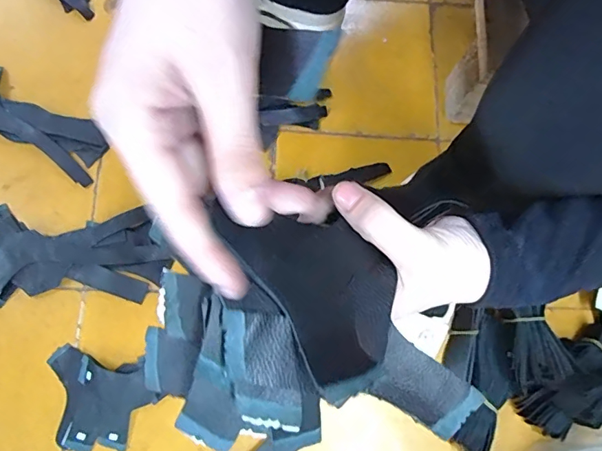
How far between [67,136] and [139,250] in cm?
16.2

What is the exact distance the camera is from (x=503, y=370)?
490mm

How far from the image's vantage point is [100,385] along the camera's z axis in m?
0.454

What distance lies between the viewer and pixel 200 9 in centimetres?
16.1

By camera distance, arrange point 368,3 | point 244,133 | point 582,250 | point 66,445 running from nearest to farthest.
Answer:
point 244,133 < point 582,250 < point 66,445 < point 368,3

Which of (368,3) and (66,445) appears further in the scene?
(368,3)

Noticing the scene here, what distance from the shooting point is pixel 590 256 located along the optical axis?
259mm

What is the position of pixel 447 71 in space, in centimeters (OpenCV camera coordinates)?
(18.1, -19.2, 59.5)

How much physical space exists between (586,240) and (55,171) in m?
0.503

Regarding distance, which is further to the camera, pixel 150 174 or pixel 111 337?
pixel 111 337

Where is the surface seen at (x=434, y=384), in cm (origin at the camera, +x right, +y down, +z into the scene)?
(6.3, 7.6, 22.7)

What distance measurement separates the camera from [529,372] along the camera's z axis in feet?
1.582

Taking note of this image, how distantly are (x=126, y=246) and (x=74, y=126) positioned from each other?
15.8 cm

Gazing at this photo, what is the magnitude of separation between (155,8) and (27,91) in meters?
0.451

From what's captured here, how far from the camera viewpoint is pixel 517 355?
48.9 centimetres

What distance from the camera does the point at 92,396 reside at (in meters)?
0.453

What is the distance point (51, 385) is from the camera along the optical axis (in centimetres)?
46.0

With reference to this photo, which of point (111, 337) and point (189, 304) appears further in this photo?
point (111, 337)

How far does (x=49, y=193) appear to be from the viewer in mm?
503

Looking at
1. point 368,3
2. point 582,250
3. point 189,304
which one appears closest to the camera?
point 189,304

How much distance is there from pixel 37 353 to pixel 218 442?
355mm

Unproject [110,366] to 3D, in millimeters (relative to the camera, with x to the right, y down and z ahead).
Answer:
(-197, 145, 467)

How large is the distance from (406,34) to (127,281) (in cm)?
46.6
